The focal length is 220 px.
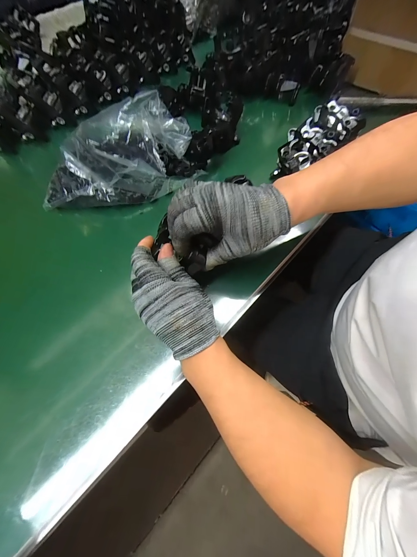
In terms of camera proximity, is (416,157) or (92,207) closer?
(416,157)

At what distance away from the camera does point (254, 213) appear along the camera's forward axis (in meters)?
0.225

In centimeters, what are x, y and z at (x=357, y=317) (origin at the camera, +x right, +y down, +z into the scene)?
(20.0, 5.3, 29.4)

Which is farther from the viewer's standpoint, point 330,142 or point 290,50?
point 290,50

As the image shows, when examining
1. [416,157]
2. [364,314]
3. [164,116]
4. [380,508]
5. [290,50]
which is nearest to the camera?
[380,508]

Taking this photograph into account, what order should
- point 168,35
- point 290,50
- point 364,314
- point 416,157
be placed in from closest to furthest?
point 416,157 < point 364,314 < point 290,50 < point 168,35

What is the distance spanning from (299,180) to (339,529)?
1.053ft

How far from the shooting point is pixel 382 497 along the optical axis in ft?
0.577

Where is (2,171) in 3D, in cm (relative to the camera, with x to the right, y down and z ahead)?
(-63.7, -33.1, 67.9)

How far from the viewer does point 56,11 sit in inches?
33.70

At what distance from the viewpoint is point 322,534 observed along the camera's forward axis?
0.185 meters

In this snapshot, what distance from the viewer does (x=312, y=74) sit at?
0.491 m

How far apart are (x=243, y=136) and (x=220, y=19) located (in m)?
0.401

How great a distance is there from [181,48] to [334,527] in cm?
92.4

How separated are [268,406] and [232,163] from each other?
68.4 cm

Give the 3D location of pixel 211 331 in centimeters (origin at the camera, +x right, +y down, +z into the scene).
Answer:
(0.3, 5.7, 23.7)

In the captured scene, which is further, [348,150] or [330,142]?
[330,142]

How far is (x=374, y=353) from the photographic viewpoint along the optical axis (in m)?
0.265

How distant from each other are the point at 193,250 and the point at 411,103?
57.6 cm

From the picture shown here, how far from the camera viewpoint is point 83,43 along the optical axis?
0.569 m

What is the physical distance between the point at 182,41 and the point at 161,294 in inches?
29.55

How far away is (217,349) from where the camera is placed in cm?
23.4

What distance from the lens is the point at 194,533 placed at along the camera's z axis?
32.30 inches
